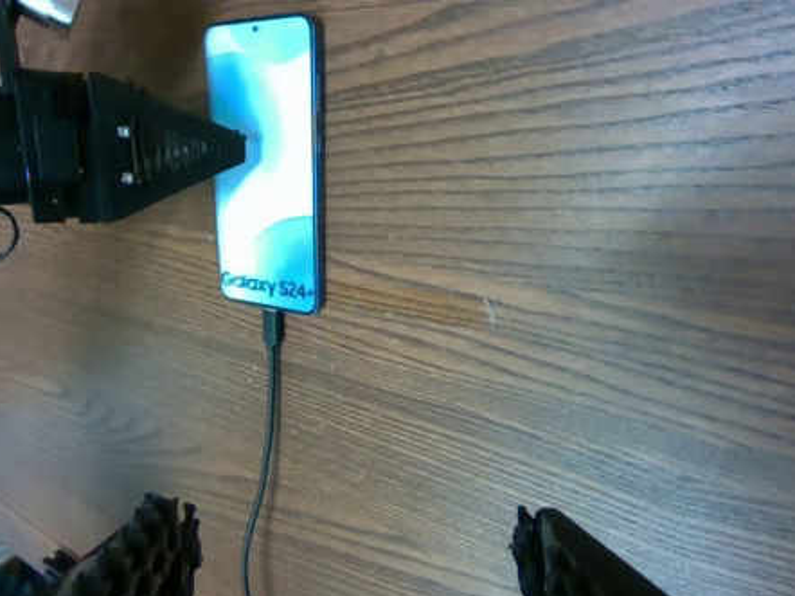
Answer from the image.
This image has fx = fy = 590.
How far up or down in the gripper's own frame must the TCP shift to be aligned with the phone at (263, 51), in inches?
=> You'd move 2.9 inches up.
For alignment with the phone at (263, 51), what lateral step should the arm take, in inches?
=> Looks like 2.3 inches left.
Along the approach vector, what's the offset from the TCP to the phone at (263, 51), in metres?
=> That'd be 0.266 metres.
